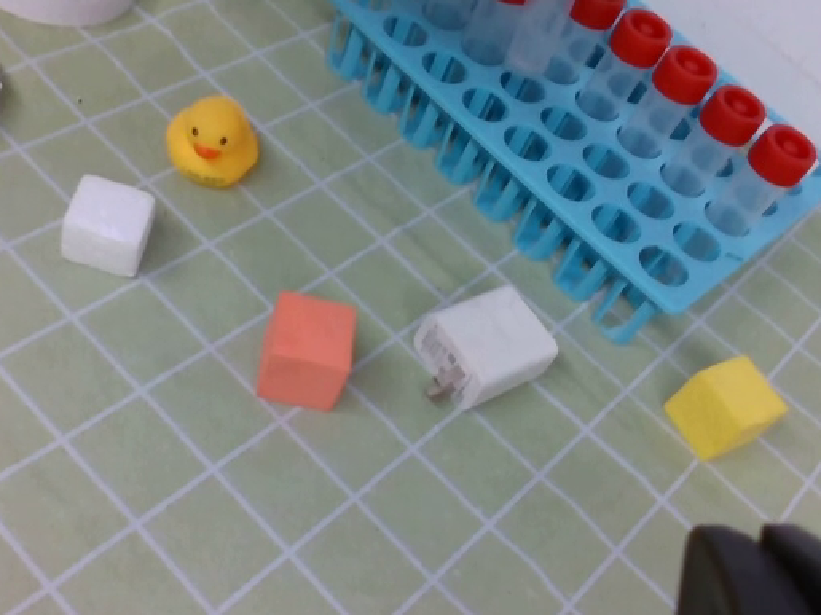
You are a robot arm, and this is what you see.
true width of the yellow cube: 0.05m.
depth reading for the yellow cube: 0.49m.
